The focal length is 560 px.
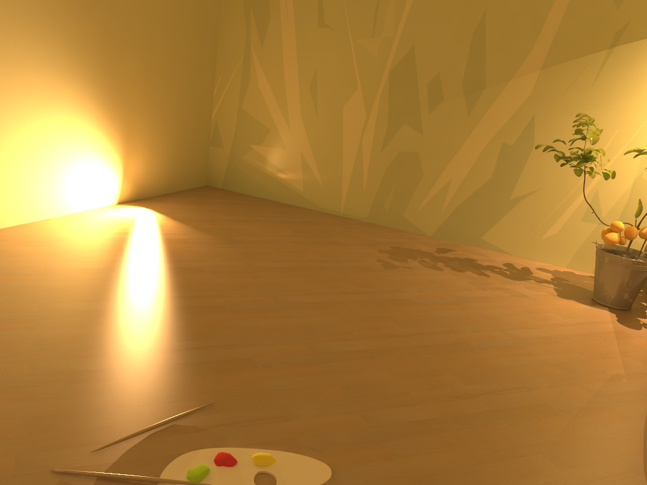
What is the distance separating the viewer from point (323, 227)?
10.7 feet

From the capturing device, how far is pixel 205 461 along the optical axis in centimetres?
122

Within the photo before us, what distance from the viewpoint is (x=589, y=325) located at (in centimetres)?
234

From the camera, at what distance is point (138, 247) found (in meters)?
2.50

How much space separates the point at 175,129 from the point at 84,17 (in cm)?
93

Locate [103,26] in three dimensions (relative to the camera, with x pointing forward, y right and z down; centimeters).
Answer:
(277, -108, -107)

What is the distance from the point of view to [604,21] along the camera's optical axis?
284 cm

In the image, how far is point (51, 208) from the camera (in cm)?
273

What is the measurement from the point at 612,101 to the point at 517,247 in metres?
0.91

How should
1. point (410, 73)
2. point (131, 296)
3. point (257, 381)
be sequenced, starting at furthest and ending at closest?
point (410, 73), point (131, 296), point (257, 381)

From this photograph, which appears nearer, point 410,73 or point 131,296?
point 131,296

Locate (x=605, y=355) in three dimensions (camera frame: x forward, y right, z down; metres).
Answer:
(2.07, 1.04, 0.42)

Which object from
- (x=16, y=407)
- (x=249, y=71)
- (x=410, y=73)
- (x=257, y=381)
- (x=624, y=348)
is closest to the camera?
(x=16, y=407)

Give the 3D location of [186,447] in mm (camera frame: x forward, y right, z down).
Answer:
(1262, -308, 462)

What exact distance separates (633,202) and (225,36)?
103 inches

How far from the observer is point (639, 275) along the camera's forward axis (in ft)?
8.22

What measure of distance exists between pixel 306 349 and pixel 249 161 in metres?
2.22

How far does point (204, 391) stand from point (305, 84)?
246 centimetres

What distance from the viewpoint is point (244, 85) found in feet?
12.1

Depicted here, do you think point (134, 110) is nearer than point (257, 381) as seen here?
No

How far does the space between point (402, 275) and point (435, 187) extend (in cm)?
90

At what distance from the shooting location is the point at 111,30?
2.82m

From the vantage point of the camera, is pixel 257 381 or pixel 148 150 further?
pixel 148 150
